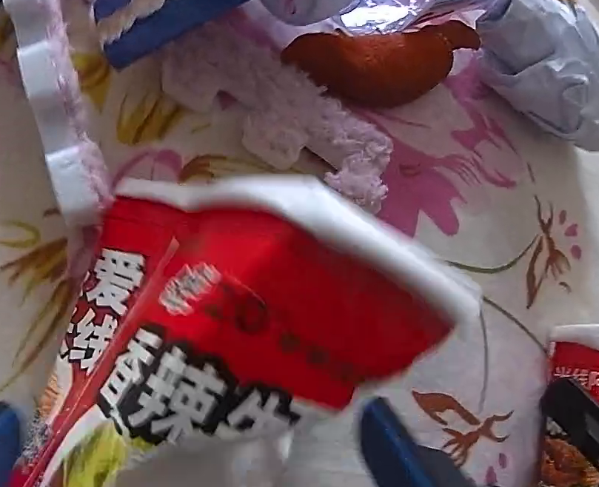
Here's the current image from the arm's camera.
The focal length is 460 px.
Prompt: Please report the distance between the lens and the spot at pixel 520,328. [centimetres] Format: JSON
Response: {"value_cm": 18.4}

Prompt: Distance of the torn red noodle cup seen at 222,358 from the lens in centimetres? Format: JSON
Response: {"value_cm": 8.3}

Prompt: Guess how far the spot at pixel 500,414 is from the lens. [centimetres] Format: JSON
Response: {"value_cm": 17.5}

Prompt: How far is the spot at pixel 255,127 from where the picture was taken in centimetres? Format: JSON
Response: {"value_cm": 14.4}

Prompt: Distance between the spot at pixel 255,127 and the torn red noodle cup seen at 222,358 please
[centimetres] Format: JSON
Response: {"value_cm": 8.5}

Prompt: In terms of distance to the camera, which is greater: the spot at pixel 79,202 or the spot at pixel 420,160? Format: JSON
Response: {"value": "spot at pixel 420,160"}

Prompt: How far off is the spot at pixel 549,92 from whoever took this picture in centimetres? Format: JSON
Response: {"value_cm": 16.2}

